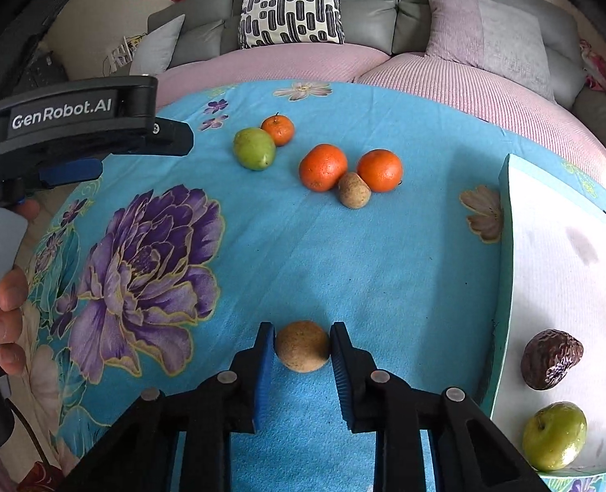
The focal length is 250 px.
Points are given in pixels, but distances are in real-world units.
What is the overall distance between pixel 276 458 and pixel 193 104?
1.599 ft

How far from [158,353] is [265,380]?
9.3cm

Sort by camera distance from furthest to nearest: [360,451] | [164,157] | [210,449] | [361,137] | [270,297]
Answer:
1. [164,157]
2. [361,137]
3. [270,297]
4. [360,451]
5. [210,449]

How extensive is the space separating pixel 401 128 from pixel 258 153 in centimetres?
15.9

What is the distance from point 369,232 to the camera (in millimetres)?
166

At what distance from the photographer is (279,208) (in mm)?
189

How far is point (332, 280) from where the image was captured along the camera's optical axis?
0.484ft

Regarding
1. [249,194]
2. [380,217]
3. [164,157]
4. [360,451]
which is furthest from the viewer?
[164,157]

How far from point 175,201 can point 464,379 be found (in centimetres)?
25.8

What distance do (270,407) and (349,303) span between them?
71 millimetres

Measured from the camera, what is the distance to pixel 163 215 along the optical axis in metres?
0.201

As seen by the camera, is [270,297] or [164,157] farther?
[164,157]

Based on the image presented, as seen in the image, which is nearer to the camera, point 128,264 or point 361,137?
point 128,264

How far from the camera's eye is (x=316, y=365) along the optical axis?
0.110 meters

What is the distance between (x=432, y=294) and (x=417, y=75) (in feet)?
1.516

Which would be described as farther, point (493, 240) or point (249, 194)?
point (249, 194)

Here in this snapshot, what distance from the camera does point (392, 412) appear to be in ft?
0.189

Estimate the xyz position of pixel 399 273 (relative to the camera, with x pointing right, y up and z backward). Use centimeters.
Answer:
(5.9, -1.6, -14.5)

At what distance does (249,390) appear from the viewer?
0.232 feet

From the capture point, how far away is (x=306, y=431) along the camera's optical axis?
9.8 cm

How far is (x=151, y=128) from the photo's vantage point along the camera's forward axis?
6.3 cm

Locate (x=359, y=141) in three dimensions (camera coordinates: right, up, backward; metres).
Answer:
(0.057, 0.106, -0.235)

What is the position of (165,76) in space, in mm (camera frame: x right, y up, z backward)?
(-587, 751, -794)
